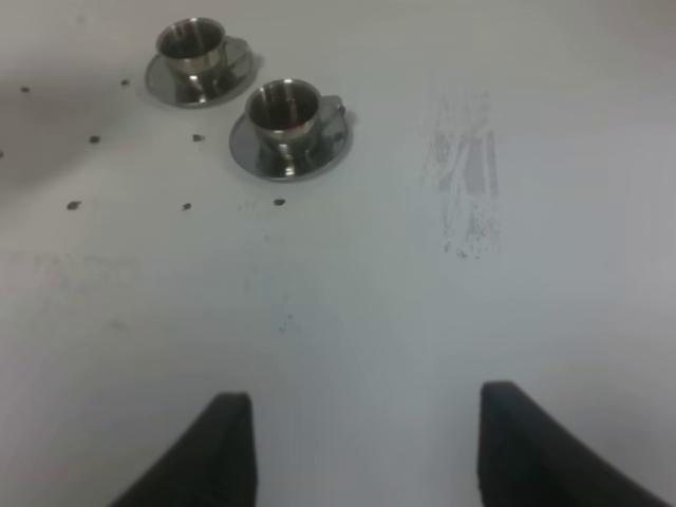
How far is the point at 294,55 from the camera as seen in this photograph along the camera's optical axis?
57.1 centimetres

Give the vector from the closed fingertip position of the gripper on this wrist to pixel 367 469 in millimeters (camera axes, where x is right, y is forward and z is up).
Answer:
(12, 221, -82)

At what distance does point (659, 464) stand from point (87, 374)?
326 millimetres

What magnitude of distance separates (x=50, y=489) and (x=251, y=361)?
0.128m

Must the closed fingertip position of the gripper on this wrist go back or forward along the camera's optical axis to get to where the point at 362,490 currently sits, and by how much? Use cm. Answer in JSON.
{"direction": "forward", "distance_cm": 21.5}

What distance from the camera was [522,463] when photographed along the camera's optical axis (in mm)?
93

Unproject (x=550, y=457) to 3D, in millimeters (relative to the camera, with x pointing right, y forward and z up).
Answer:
(29, 88, -27)

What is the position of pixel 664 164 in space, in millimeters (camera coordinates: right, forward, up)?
(228, 446, 65)

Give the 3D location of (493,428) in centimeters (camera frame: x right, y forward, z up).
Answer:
(2.6, 10.7, -2.8)

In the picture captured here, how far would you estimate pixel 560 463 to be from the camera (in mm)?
87

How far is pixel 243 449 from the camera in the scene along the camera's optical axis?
0.108m

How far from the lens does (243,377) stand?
381 mm

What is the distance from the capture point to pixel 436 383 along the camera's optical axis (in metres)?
0.367

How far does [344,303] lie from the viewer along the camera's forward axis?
0.406 metres

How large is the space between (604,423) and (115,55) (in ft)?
1.679

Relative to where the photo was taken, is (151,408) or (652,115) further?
(652,115)

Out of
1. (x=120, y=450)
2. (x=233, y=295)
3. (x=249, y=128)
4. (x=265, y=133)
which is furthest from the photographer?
(x=249, y=128)

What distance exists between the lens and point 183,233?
1.495 ft

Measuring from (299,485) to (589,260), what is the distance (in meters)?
0.226

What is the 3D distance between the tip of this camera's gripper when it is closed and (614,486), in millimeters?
49

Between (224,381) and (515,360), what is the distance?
0.172m

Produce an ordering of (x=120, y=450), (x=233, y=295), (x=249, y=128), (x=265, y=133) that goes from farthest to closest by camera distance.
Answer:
(x=249, y=128) → (x=265, y=133) → (x=233, y=295) → (x=120, y=450)

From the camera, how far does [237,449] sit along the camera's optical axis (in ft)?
0.339

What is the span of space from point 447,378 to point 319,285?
0.103 metres

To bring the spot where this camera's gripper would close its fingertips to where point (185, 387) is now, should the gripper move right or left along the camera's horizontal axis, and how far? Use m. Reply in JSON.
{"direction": "left", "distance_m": 0.094}

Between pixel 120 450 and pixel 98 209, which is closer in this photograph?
pixel 120 450

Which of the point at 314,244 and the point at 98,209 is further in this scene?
the point at 98,209
